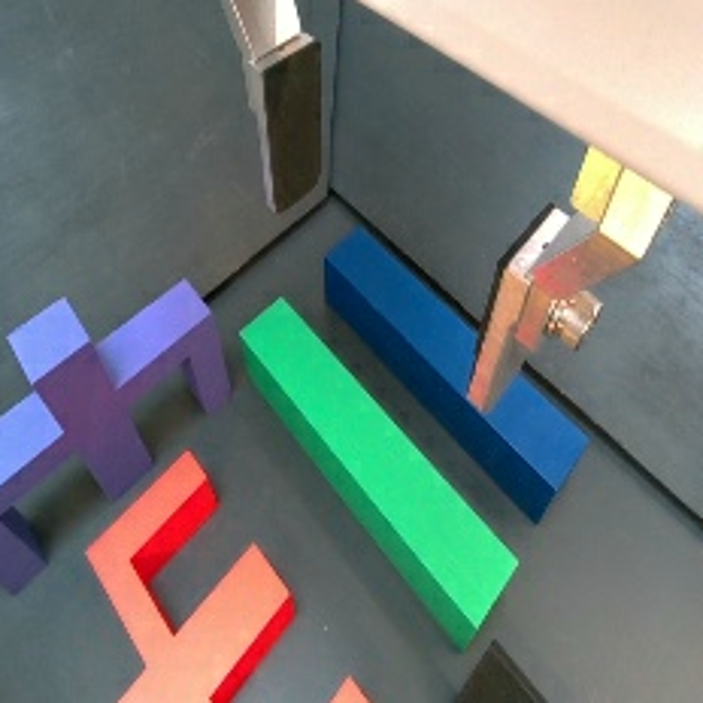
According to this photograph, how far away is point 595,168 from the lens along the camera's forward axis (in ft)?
0.335

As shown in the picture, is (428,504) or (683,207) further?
(683,207)

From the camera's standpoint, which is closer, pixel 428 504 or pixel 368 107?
pixel 428 504

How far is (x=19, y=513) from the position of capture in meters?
0.278

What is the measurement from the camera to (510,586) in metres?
0.277

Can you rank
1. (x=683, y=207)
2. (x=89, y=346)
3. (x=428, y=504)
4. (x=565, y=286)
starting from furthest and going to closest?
1. (x=683, y=207)
2. (x=428, y=504)
3. (x=89, y=346)
4. (x=565, y=286)

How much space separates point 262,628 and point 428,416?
0.154 m

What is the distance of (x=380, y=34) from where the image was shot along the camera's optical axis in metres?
0.410

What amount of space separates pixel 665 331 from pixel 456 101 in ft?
0.647

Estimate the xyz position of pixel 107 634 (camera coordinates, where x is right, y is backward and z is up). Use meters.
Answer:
(-0.138, -0.263, -0.120)

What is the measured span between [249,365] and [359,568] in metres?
0.130

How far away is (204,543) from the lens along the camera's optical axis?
288mm

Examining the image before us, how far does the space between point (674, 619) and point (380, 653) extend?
0.559 feet

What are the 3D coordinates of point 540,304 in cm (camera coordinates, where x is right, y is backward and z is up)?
(4.7, -11.7, 0.9)

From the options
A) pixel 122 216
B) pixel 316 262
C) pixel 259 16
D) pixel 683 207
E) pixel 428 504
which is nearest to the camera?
pixel 259 16

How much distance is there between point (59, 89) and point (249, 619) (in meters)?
0.287

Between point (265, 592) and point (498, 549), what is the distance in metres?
0.124

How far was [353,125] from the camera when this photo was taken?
0.427 meters

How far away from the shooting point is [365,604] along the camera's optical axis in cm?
27.2

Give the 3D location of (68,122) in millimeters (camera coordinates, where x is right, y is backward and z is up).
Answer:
(-192, -322, 116)

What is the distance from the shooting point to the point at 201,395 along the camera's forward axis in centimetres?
31.6

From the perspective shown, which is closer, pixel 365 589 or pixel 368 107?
pixel 365 589

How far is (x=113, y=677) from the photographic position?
0.829ft
